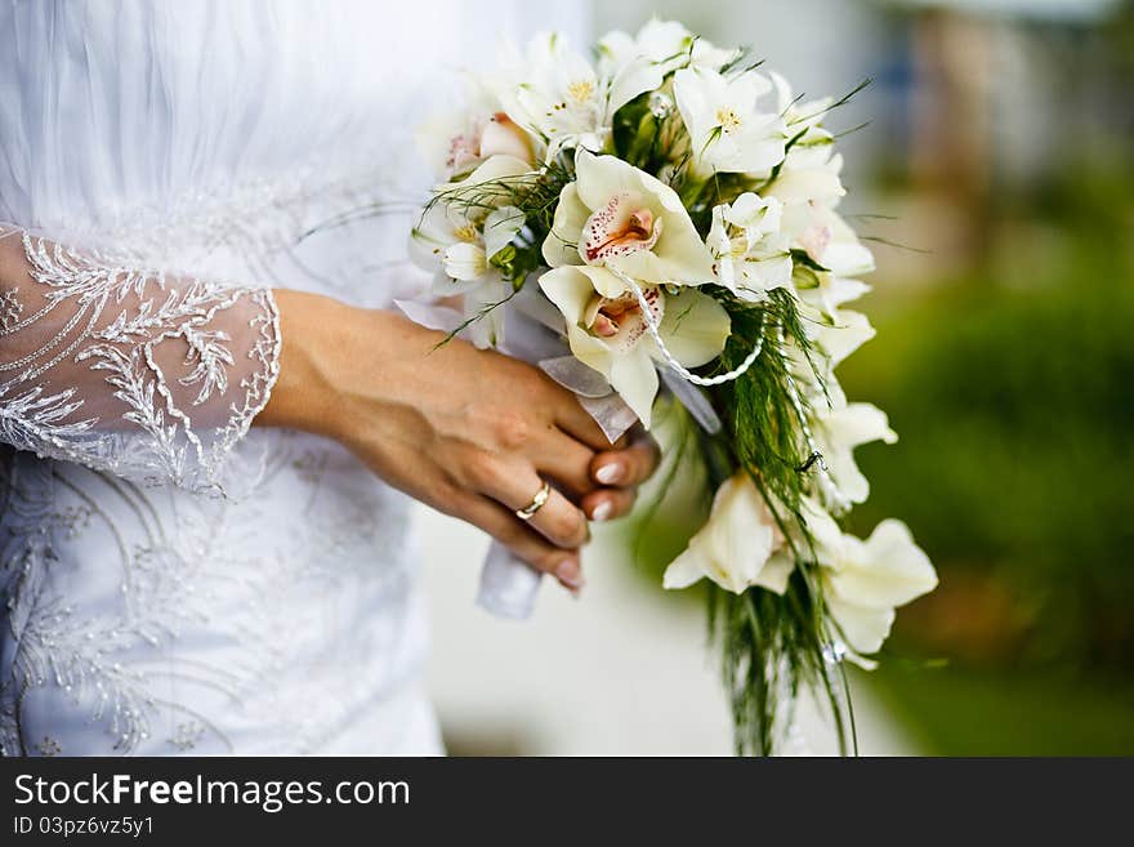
Would you say the white orchid flower at 628,330 lies more than 20 inches from where the camera is? Reply YES or NO.
Answer:
YES
Say the depth of the wedding bouquet at 692,320. Report lengths in inches. Roughly is fine.
Answer:
Looks like 29 inches.
Estimate depth: the spot at 349,343. Report lengths in inches. Roughly is fine.
Answer:
Roughly 30 inches.
Depth estimate for the spot at 400,609, please. Report lengths in inches. Roughly is fine.
Answer:
Close to 35 inches.
